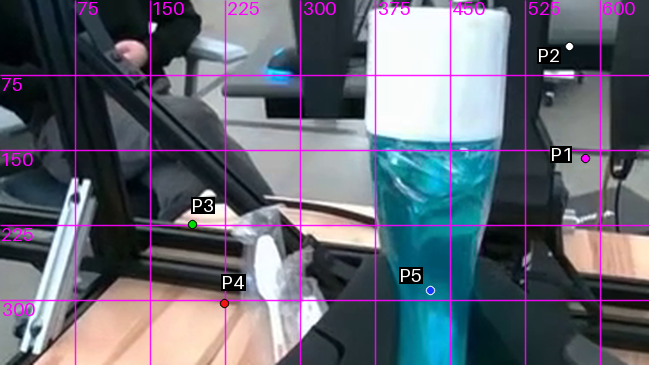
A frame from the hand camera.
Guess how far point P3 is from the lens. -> Somewhere near 651mm.
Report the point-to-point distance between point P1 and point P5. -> 2642mm or so.
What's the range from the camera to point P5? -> I'd say 89mm.
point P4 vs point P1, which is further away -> Point P1 is the more distant one.
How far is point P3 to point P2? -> It comes to 559mm.
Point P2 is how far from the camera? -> Around 785mm.
